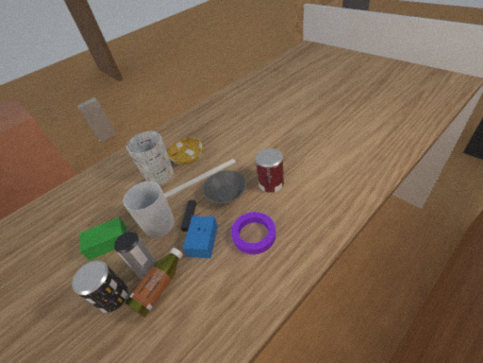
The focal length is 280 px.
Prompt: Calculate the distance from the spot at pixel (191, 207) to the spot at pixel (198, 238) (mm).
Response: 130

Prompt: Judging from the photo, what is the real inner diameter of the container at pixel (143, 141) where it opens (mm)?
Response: 99

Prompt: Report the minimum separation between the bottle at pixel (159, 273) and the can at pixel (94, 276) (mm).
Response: 23

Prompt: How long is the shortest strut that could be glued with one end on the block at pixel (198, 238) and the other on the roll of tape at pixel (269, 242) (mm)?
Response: 45

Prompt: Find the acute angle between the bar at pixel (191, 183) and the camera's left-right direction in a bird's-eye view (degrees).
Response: 32

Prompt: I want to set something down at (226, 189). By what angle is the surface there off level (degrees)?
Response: 2

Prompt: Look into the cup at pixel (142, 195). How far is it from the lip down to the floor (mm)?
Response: 122

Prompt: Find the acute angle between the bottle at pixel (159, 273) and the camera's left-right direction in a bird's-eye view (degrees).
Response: 62

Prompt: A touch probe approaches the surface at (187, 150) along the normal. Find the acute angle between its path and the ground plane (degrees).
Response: 88

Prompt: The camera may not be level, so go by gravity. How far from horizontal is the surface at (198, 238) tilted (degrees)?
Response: 0

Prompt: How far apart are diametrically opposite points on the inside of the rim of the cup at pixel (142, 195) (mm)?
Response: 92

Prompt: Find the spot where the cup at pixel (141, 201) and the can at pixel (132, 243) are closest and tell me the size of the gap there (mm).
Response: 62

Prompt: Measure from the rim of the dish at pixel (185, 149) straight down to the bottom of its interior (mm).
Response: 24

